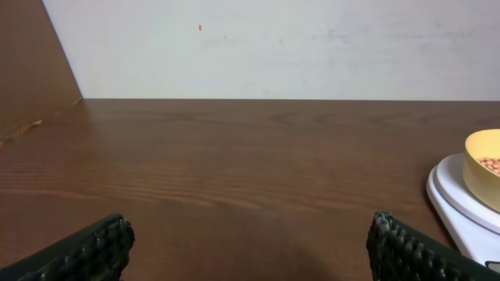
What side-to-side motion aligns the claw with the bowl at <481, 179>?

236 mm right

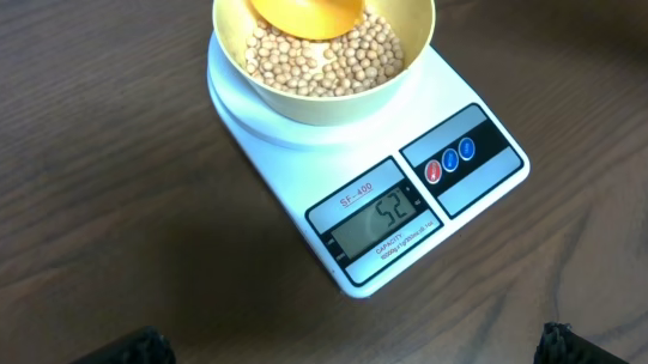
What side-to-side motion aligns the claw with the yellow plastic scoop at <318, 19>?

23 mm left

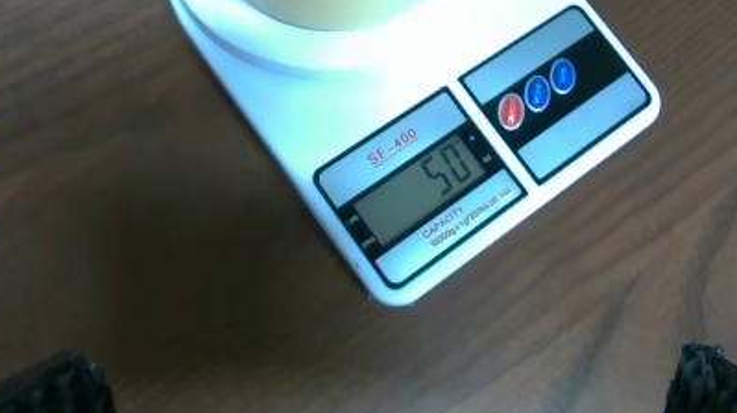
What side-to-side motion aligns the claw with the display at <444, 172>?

21 mm right

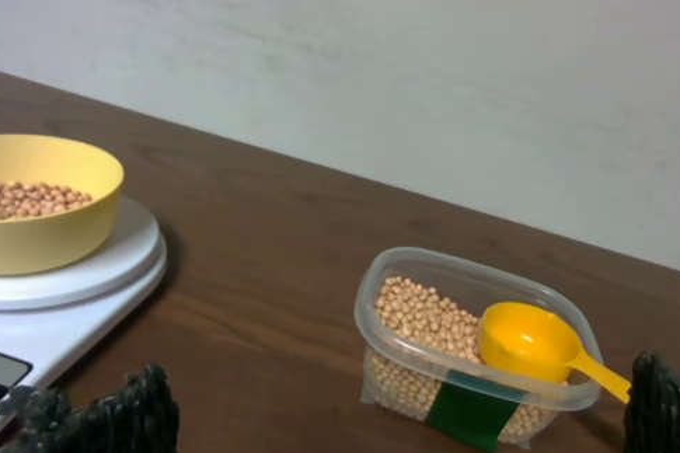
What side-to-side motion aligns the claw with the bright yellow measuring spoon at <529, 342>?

88 mm right

